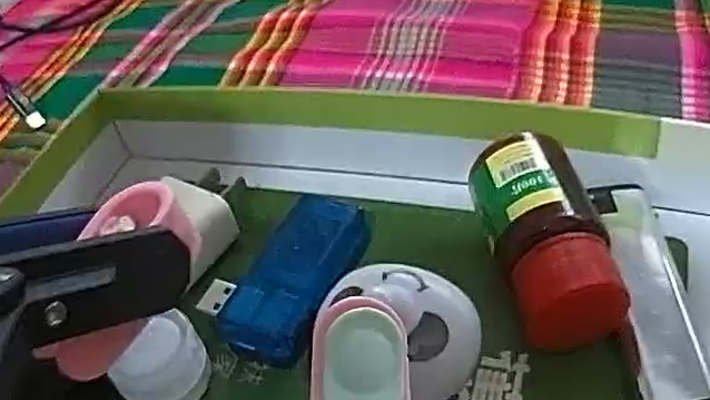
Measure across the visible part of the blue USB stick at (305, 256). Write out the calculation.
Physical span ≈ 5.4 cm
Opposite edges: (245, 358), (338, 201)
Span in the image = √((338 - 245)² + (358 - 201)²) = 182 px
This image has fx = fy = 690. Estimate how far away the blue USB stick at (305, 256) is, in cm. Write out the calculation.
Distance from the camera = focal length × physical span / span in the image = 690 × 5.4 / 182 = 20.5 cm
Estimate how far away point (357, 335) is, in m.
0.12
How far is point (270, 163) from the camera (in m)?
0.24
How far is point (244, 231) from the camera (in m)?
0.23
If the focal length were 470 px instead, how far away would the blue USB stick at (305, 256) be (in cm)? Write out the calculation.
Distance from the camera = focal length × physical span / span in the image = 470 × 5.4 / 182 = 13.9 cm
